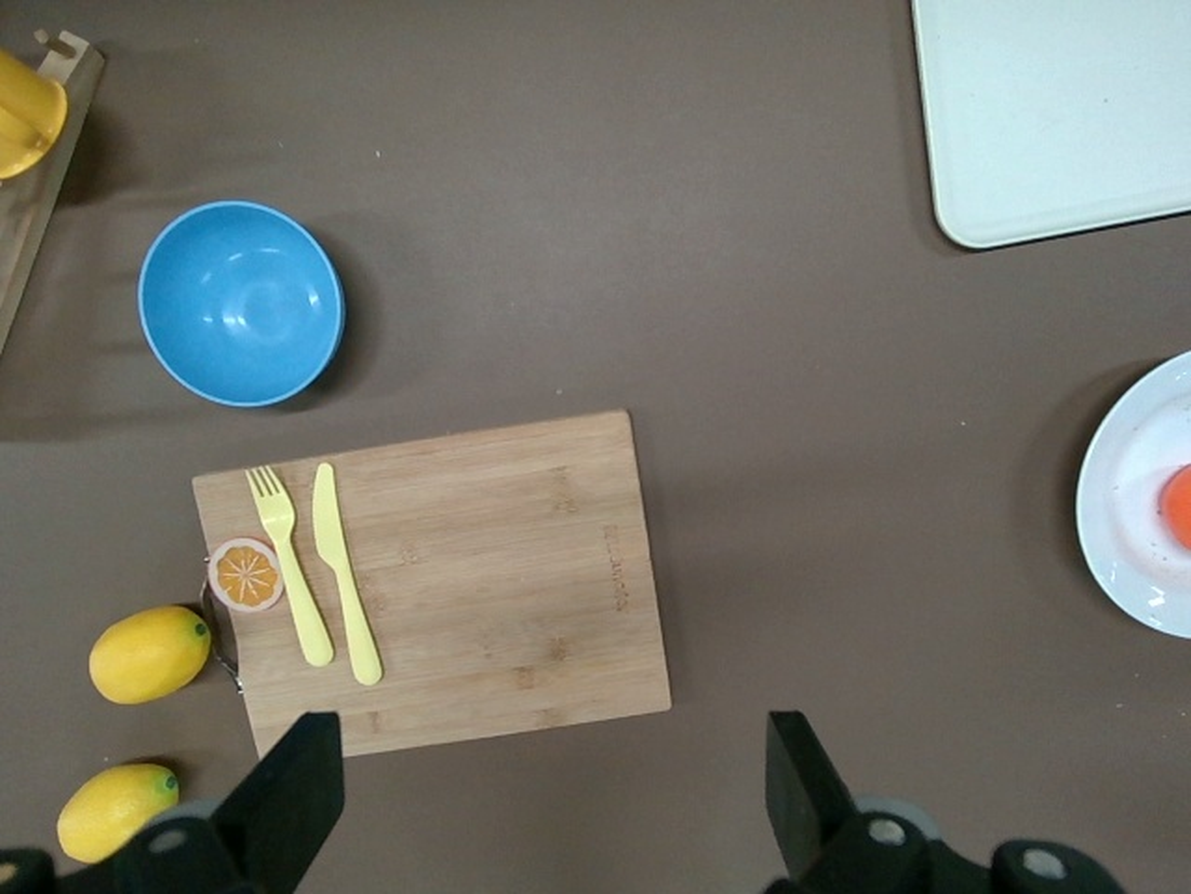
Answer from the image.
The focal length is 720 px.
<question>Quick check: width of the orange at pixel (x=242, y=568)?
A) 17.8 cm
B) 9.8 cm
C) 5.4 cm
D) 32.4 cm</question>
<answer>C)</answer>
